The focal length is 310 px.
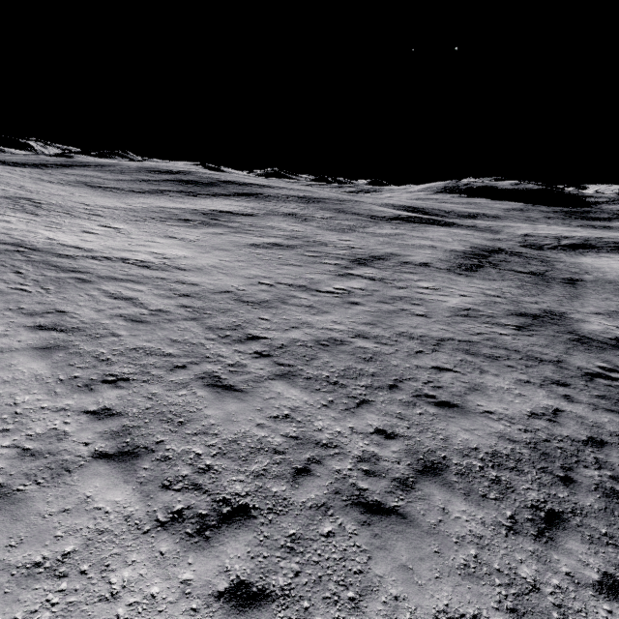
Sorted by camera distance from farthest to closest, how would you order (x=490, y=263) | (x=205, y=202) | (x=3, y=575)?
(x=205, y=202)
(x=490, y=263)
(x=3, y=575)

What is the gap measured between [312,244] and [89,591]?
25.4 meters

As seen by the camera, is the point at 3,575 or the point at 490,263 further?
the point at 490,263

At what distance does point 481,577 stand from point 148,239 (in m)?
22.8

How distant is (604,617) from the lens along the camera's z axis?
448 centimetres

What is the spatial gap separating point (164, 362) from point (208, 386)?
1491mm

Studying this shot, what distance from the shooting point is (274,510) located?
5020 mm

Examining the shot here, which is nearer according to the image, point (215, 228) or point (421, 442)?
point (421, 442)

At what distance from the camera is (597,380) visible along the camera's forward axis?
11.0 metres

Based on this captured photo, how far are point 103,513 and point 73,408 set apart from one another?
2.48 meters

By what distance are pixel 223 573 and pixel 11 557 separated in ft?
8.34

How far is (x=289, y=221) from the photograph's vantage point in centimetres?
3825

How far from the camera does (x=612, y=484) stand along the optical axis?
6809 mm

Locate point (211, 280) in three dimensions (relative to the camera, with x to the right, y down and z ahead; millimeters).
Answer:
(-4639, -1348, 14625)

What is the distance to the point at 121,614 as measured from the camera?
352 cm

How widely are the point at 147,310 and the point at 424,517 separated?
32.0 feet

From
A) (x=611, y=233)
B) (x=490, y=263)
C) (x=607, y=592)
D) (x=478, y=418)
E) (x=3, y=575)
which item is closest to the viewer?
(x=3, y=575)

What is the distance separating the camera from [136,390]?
6820 millimetres

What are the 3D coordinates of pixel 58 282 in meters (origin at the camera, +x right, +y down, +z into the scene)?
(-9.06, -0.96, 11.17)

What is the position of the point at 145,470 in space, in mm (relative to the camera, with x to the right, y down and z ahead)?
(-2750, 2701, 5191)

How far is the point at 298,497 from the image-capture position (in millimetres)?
5297

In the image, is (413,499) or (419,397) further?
(419,397)

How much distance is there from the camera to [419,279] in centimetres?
2044
